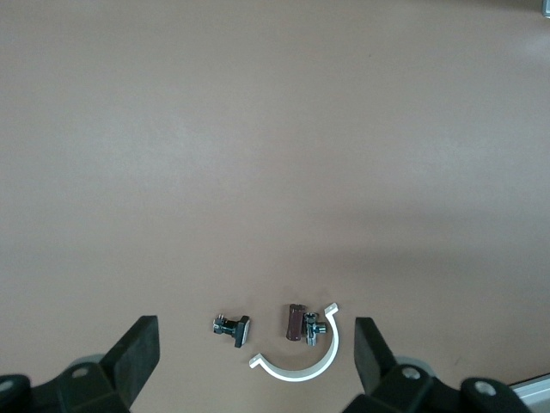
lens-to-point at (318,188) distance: 24.0 inches
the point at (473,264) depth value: 24.7 inches
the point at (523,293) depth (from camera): 25.0 inches
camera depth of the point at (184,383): 25.4 inches
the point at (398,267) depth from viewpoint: 24.6 inches
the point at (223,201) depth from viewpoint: 24.1 inches
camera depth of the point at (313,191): 24.1 inches
